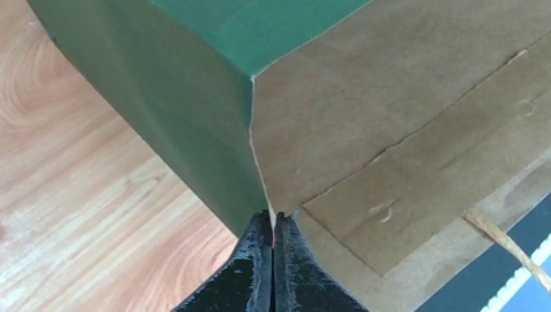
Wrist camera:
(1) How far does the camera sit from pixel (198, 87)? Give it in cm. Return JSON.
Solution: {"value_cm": 13.5}
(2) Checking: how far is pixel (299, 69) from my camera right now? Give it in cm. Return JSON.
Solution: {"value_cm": 27.2}
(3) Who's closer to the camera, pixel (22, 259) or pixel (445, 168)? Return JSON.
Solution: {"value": "pixel (445, 168)"}
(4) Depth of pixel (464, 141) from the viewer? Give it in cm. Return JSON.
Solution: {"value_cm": 22.1}
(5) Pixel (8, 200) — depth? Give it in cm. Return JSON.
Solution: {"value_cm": 32.5}
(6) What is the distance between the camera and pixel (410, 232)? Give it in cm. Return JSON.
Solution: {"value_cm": 19.7}
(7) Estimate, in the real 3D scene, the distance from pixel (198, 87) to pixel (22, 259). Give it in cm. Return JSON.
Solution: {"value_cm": 24.2}
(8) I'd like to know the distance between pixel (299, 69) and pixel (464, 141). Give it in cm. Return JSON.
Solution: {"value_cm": 8.9}
